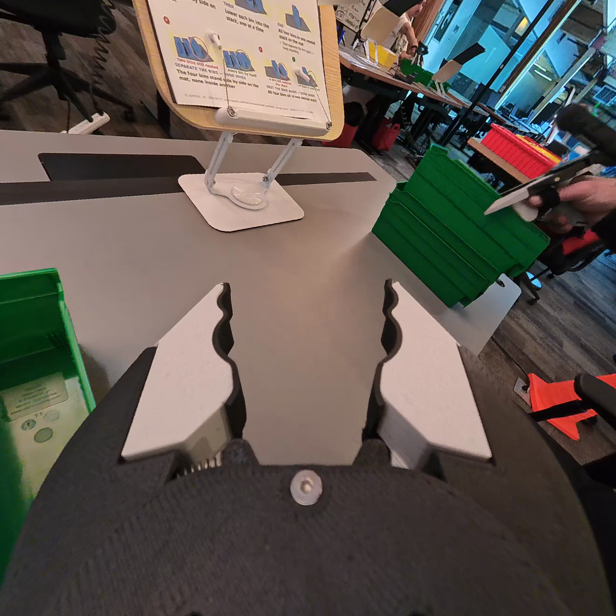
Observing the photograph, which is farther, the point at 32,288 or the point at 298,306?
the point at 298,306

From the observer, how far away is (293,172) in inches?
27.17

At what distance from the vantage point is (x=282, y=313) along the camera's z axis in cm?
40.7

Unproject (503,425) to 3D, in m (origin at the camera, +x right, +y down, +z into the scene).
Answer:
(0.048, 0.029, 0.064)

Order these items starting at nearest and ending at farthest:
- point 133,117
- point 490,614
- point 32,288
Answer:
point 490,614 < point 32,288 < point 133,117

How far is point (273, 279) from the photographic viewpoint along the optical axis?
44.2 centimetres

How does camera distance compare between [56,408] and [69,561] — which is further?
[56,408]

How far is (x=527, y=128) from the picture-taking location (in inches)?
192.80

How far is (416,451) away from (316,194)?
69.2 cm

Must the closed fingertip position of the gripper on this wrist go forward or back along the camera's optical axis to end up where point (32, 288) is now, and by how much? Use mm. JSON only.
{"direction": "forward", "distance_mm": 64}

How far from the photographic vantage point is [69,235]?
1.155ft

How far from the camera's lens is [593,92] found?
488.1 cm

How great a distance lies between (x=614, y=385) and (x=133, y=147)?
2217mm

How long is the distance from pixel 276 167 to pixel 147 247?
0.314 m

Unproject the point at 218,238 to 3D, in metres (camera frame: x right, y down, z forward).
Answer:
(-0.157, -0.122, 0.451)

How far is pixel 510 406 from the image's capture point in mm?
68

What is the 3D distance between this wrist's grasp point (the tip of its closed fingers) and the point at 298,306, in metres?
0.277

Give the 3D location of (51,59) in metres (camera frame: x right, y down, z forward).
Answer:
(-1.297, -1.258, 1.308)

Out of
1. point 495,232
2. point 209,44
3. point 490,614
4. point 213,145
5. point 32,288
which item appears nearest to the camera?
point 490,614

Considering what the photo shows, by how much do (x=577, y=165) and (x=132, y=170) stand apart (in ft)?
2.431

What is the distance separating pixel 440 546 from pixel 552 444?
600 mm

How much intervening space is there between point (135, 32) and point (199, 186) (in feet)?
12.107

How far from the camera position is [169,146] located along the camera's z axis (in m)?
0.555

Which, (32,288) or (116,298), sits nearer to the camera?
(32,288)

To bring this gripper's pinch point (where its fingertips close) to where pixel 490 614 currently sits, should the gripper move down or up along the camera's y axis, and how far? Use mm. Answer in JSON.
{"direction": "down", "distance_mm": 58}

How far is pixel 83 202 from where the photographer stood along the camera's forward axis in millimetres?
391

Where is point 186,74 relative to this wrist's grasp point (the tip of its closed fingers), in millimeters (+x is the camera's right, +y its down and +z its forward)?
(-149, -271, 165)
